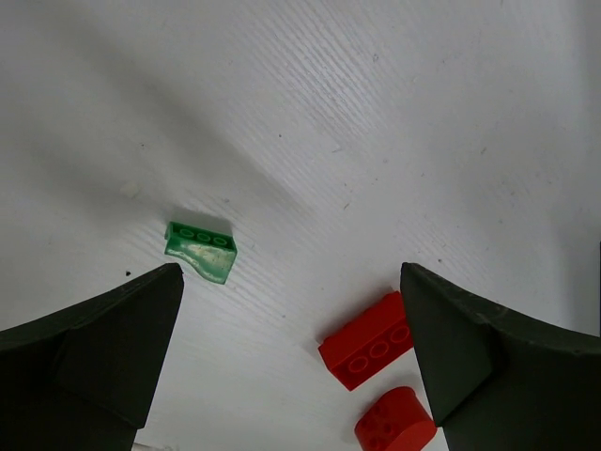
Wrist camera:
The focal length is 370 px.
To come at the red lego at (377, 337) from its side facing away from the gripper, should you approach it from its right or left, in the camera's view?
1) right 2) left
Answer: 1
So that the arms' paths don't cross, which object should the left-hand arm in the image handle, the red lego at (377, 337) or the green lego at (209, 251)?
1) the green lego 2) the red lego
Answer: 1
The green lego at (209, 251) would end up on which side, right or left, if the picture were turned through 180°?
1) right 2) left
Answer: 1
